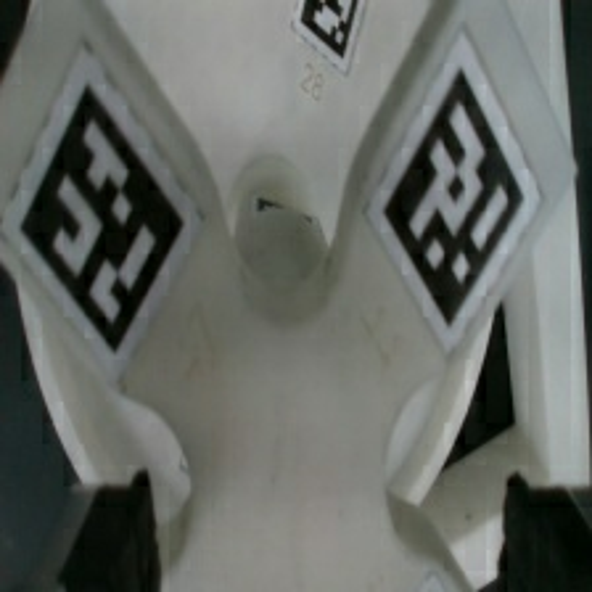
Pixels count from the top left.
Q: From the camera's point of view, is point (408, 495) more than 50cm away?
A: no
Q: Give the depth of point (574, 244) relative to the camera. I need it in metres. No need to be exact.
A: 0.18m
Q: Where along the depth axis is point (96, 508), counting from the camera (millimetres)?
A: 71mm
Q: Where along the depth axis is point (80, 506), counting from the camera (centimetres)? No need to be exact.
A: 7cm
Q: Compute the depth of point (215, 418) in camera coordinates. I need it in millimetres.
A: 81mm
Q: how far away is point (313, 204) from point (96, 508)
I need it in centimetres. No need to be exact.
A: 13cm
